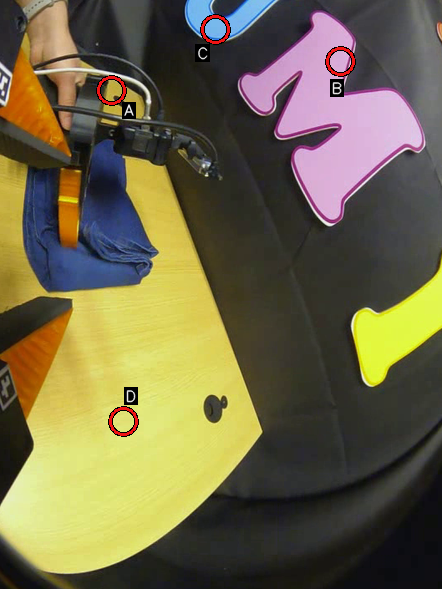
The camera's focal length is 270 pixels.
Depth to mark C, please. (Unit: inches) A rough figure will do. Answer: 16
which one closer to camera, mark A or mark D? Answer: mark D
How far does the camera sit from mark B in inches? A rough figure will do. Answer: 12
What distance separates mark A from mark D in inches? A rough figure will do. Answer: 35
